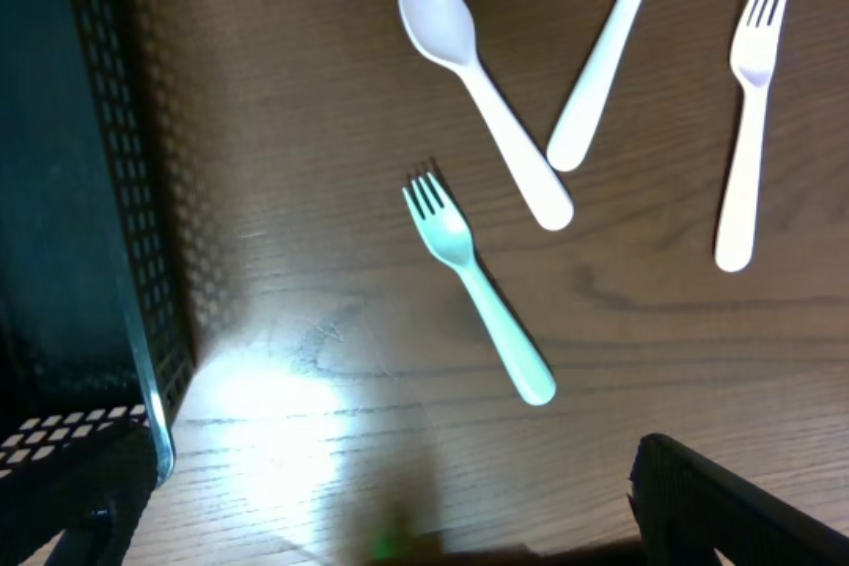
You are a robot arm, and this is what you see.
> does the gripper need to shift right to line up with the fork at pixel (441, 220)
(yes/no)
Yes.
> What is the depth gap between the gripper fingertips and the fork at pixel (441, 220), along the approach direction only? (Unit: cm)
20.4
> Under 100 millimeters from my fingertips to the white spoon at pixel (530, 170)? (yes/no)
No.
